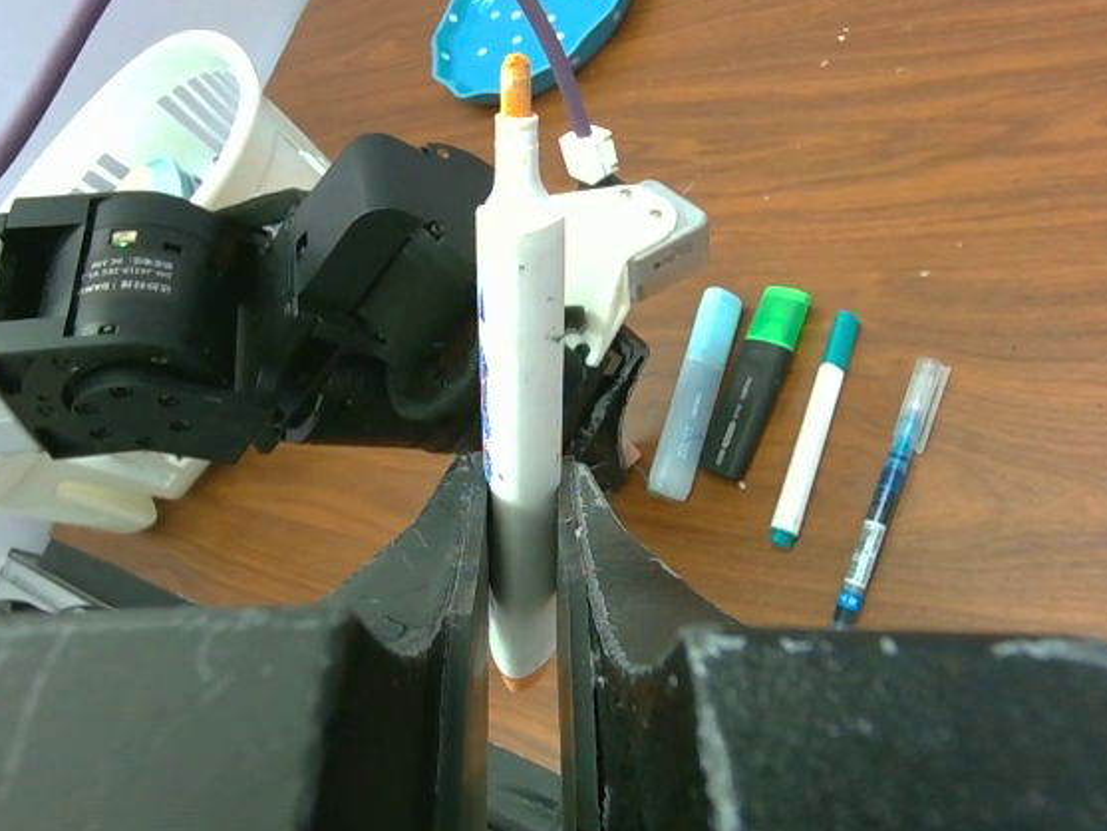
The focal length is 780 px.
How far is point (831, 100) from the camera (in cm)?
46.2
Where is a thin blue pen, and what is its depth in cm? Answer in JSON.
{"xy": [929, 376], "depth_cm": 36.3}
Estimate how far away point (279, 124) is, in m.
0.547
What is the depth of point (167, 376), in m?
0.233
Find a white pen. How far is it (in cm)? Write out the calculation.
Pixel: (801, 472)
Edge pixels: (780, 547), (848, 312)
Size in the image = sqrt((848 - 780)**2 + (547 - 312)**2) = 245 px
Actual size ~ 12.3 cm
Depth = focal length * actual size / size in the image = 780 * 12.3 / 245 = 39.2 cm
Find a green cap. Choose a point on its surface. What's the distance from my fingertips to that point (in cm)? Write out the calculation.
Where the fingertips would meet: at (525, 478), depth ~ 14.9 cm
Green cap: at (784, 307), depth ~ 40.4 cm
Forward = object depth - fingertip depth = 40.4 - 14.9 = 25.5 cm
Right of the fingertips ~ 13.2 cm
Down from the fingertips ~ -5.8 cm
Straight-line distance = sqrt(forward**2 + right**2 + down**2) = sqrt(25.5**2 + 13.2**2 + (-5.8)**2) = 29.3 cm
